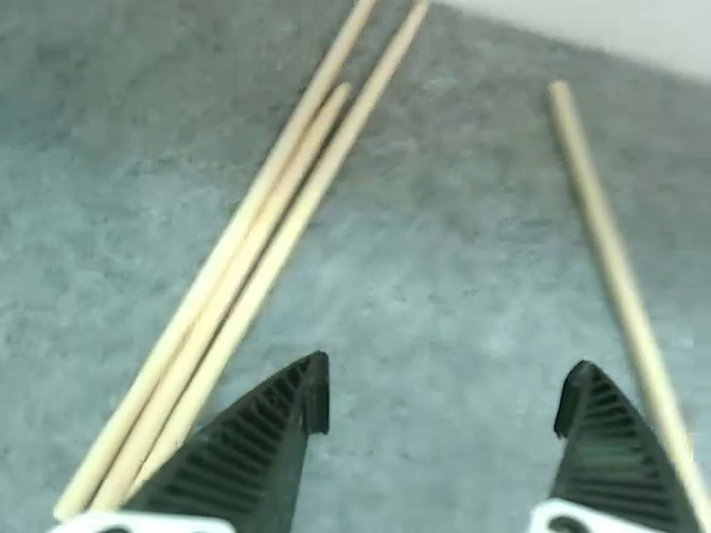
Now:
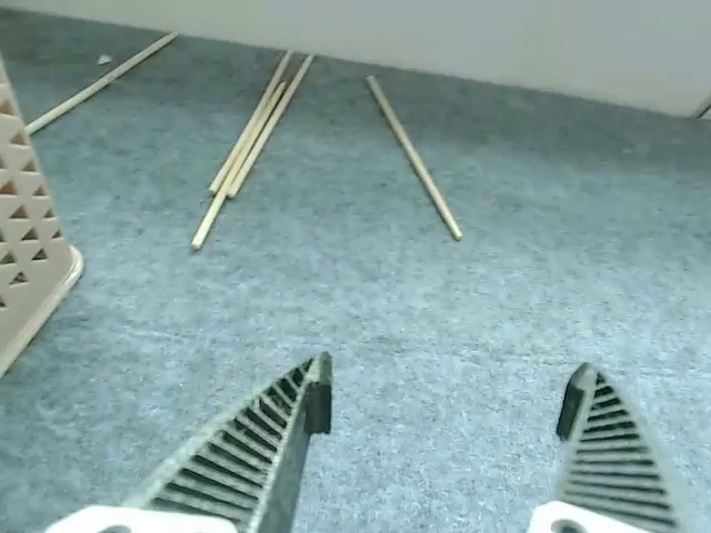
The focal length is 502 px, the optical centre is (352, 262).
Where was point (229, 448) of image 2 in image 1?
on the gripper
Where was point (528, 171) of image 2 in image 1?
out of view
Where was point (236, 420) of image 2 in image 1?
on the gripper
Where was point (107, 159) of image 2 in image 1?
out of view
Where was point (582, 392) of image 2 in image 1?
on the gripper
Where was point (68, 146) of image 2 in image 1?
out of view
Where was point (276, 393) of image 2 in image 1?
on the gripper
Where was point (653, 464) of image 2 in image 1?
on the gripper
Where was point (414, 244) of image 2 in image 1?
out of view
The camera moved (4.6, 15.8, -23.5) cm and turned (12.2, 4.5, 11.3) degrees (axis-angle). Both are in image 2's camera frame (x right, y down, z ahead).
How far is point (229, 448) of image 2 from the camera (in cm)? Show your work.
In image 1: it moves with the camera, so can't triangulate
Depth by eye ≈ 9.2 cm
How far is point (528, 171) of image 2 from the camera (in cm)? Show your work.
In image 1: out of view, so can't triangulate
Depth by eye ≈ 40.5 cm
